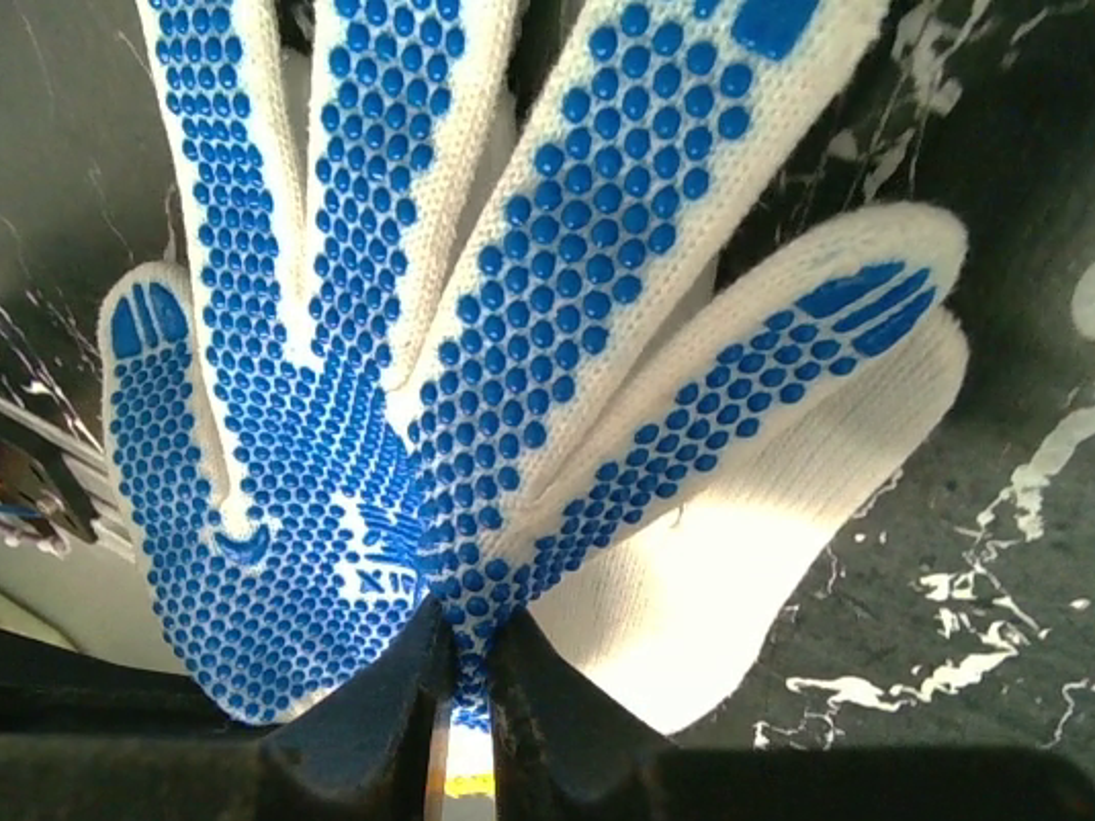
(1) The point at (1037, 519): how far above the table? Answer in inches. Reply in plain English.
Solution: Relative to the table, the height of the point at (1037, 519) is 0.0 in.
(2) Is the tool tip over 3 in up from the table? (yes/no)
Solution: No.
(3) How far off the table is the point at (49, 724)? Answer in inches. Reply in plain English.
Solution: Relative to the table, the height of the point at (49, 724) is 3.6 in.
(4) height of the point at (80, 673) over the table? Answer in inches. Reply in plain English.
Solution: The point at (80, 673) is 3.1 in above the table.
